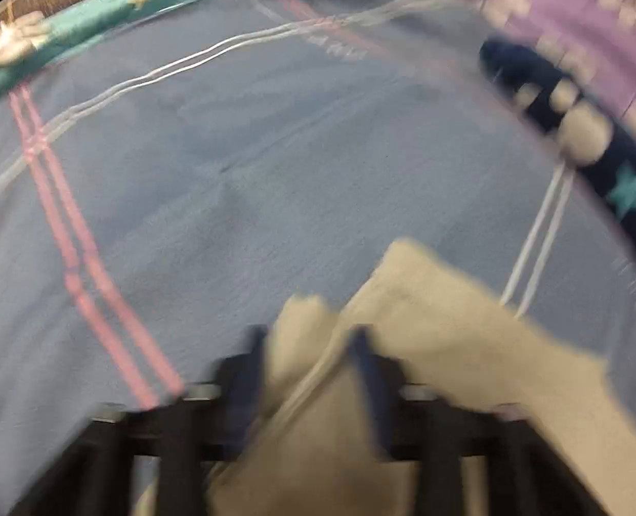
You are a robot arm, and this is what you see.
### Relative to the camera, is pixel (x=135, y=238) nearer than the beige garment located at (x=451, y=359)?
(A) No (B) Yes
A

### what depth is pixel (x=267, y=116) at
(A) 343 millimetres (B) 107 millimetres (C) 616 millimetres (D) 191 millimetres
D

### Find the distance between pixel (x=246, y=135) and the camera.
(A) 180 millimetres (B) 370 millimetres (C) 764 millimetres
A

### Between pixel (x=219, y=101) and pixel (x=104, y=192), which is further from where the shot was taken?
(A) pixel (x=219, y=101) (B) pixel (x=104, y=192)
A

